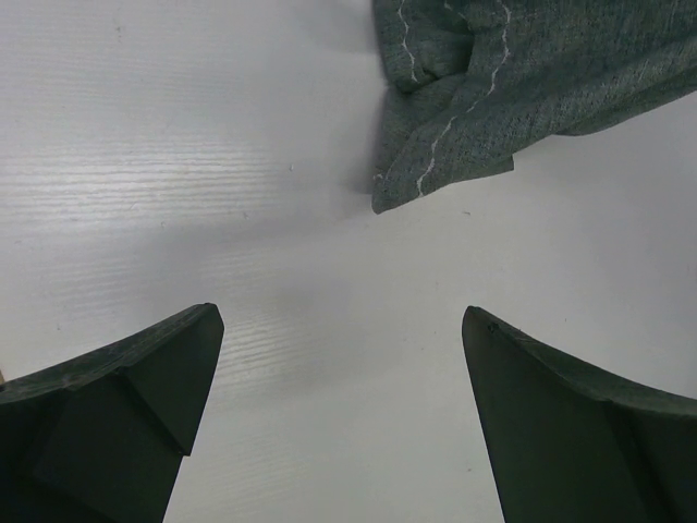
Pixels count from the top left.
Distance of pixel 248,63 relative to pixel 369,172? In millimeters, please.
109
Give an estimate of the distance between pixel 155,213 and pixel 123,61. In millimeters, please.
91
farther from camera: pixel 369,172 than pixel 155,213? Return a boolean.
True
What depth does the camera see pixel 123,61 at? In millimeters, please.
251
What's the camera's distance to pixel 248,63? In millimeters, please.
276
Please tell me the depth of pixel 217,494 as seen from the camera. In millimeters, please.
299
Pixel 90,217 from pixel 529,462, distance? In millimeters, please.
264
